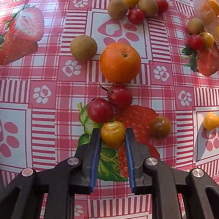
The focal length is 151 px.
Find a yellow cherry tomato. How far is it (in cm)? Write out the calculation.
Location: (113, 133)
Edge pixels: (100, 135), (125, 135)
Size in pixels = 125 - 100 = 25 px
Actual size ≈ 1.9 cm
Distance from the camera = focal length · actual size / size in pixels = 151 · 1.9 / 25 = 11.5 cm
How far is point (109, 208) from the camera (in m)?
0.126
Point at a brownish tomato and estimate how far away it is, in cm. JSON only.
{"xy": [160, 127], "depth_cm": 13.3}
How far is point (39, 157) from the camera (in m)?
0.127
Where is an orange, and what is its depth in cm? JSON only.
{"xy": [120, 62], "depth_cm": 12.6}
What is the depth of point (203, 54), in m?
0.185
